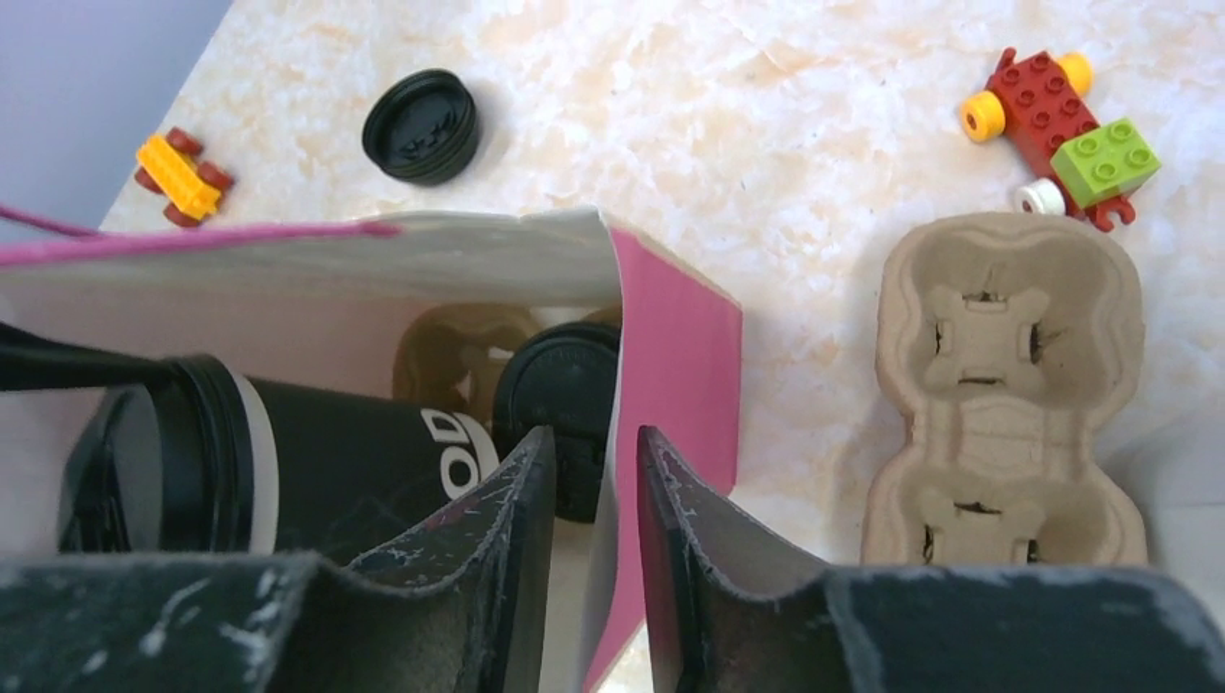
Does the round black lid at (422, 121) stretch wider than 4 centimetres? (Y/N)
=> Y
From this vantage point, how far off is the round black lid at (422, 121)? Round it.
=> 50 centimetres
